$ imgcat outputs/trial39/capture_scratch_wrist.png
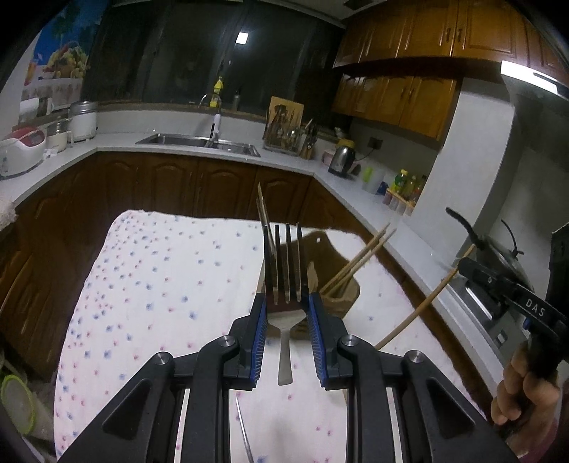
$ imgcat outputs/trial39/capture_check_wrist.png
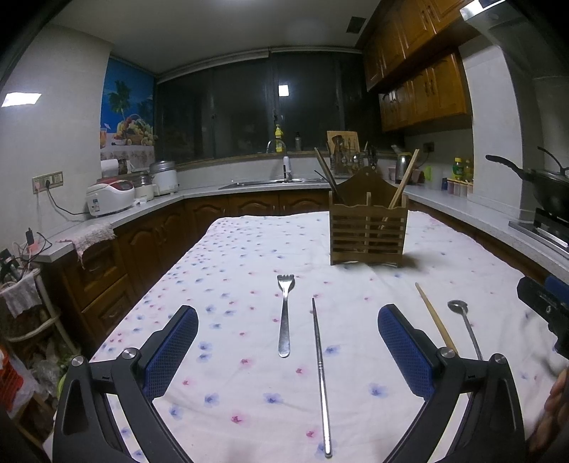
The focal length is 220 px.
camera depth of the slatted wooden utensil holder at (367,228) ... 39 centimeters
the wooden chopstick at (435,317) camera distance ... 24 centimeters
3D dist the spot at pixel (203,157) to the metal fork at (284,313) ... 222 centimeters
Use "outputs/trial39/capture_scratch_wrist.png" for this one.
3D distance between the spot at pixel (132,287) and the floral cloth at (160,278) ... 7 centimeters
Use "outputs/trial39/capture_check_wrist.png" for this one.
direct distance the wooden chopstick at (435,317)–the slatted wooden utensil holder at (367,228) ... 20 centimeters
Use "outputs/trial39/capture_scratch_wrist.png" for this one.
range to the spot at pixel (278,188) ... 141 centimeters
